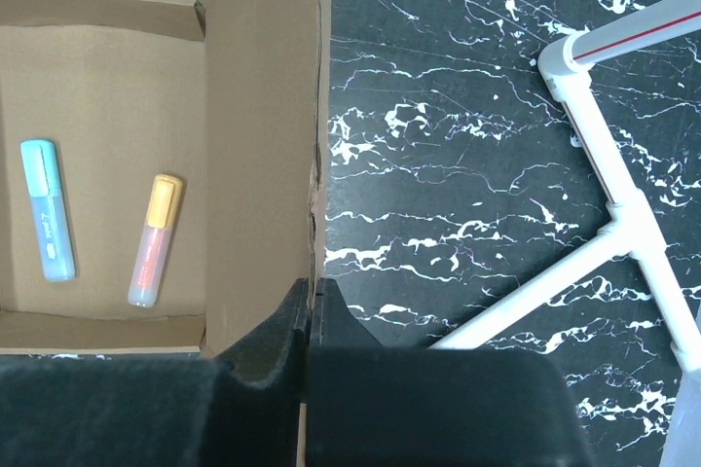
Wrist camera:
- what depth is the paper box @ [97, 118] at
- Around 35.1 cm.
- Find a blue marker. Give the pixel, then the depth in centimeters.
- [48, 208], 34.6 cm
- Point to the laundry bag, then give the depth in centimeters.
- The camera can't see the laundry bag from here.
